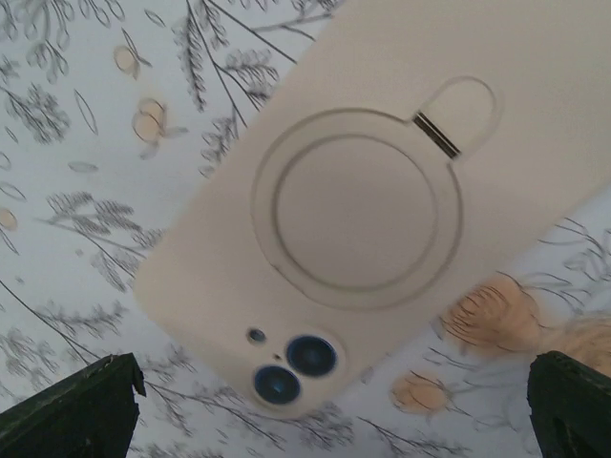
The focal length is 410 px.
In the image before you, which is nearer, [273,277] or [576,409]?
[576,409]

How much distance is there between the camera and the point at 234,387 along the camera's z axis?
15.9 centimetres

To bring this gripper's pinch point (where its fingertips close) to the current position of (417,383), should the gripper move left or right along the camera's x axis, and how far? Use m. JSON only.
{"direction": "right", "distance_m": 0.032}

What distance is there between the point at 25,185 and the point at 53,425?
11.2cm

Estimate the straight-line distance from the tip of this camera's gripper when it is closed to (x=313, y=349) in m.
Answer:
0.048

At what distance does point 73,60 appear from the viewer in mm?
130

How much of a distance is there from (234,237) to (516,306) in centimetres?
9.1

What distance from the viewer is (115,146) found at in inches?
5.39

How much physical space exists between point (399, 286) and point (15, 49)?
5.61 inches

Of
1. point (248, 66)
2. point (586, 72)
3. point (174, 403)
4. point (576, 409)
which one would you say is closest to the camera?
point (576, 409)

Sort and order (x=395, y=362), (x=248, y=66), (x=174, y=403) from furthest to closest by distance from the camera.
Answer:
(x=174, y=403) > (x=395, y=362) > (x=248, y=66)

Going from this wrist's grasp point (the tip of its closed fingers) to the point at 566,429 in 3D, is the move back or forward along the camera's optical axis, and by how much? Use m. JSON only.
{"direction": "back", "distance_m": 0.017}

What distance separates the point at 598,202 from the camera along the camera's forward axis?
0.346 ft

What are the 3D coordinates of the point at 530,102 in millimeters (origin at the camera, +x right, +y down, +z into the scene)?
(57, -32, 102)

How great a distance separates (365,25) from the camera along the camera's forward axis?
0.106 meters

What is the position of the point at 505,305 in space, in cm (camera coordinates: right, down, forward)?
(6.0, 2.3, 12.1)

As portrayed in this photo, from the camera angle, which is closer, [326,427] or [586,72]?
[586,72]

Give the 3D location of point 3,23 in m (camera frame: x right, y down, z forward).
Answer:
(-0.094, -0.064, 0.132)

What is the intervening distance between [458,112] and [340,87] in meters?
0.032

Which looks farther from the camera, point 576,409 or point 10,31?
point 10,31

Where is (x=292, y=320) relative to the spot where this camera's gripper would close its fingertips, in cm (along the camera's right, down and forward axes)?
(-1.1, -0.3, 4.6)

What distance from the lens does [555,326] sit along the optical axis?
120mm

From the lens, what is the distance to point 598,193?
10.5 centimetres

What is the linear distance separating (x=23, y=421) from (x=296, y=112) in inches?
3.61

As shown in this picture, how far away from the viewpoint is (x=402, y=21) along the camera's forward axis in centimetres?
10.3

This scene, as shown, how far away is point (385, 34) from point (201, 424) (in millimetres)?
158

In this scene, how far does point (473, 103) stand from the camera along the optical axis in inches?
4.15
